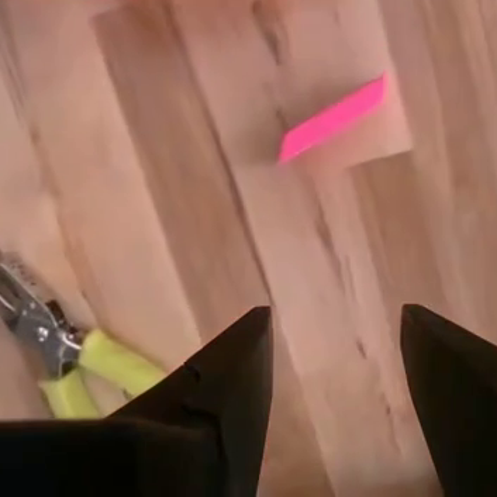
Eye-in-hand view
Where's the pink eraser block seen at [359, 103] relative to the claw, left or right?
Right.
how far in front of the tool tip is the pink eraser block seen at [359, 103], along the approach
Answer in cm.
About 11.4 cm.
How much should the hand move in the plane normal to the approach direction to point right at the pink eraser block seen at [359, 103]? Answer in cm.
Right 1.4 cm; up 4.4 cm.
